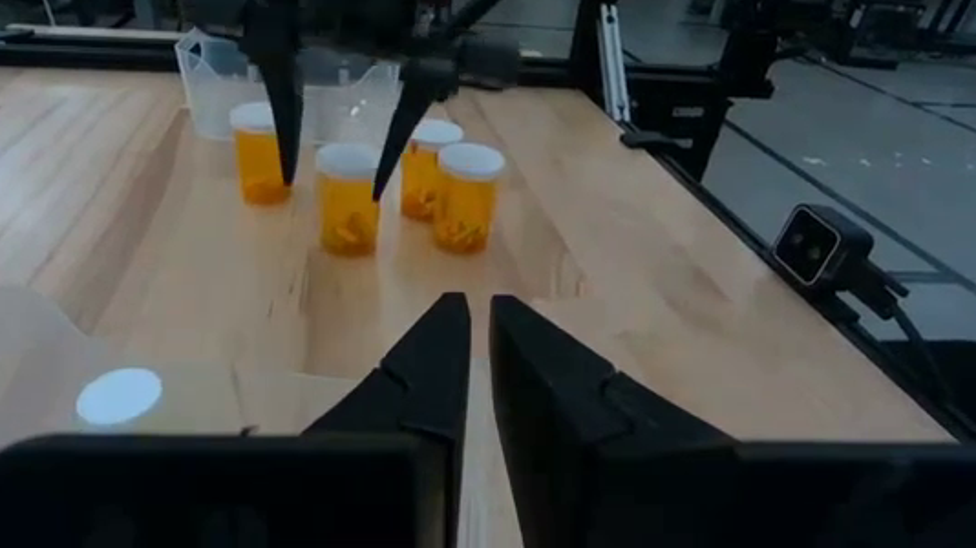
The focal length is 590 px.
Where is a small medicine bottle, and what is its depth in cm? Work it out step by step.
Location: (348, 196)
Edge pixels: (344, 142), (349, 254)
Apparent span = √((349 - 344)² + (254 - 142)²) = 112 px
Actual span ≈ 7.5 cm
Depth = focal length · actual span / apparent span = 590 · 7.5 / 112 = 39.5 cm
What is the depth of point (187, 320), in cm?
33.7
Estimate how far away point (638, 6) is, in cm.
404.2
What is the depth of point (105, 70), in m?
0.687
